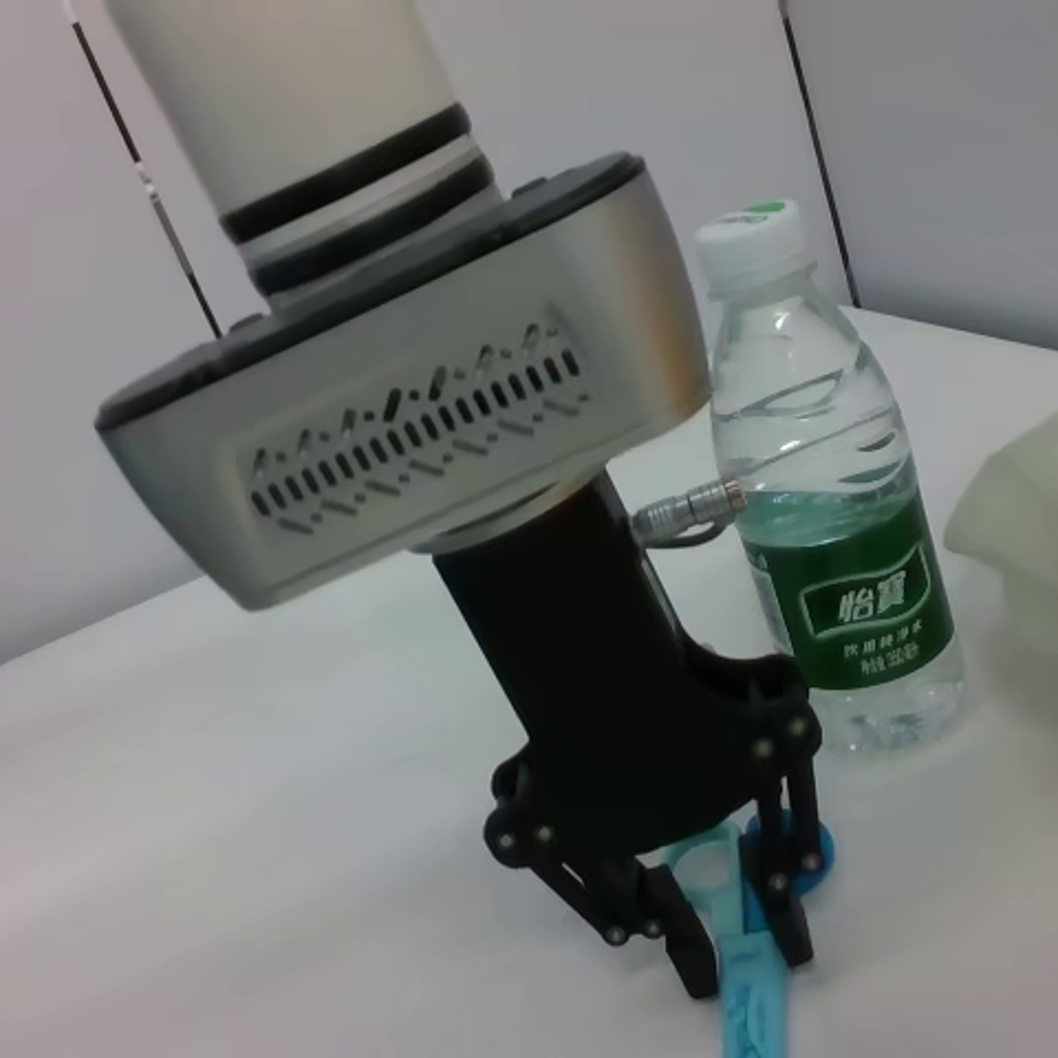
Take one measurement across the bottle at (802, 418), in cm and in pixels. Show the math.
True size ≈ 18.1 cm
Edges: (749, 207), (886, 753)
Size in the image = √((886 - 749)² + (753 - 207)²) = 563 px
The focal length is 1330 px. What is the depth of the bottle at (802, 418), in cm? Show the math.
Distance = focal length · true size / size in the image = 1330 · 18.1 / 563 = 42.8 cm
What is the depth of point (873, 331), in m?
0.84
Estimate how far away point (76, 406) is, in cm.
78.3
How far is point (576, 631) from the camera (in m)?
0.30
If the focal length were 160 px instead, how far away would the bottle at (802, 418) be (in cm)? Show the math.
Distance = focal length · true size / size in the image = 160 · 18.1 / 563 = 5.1 cm
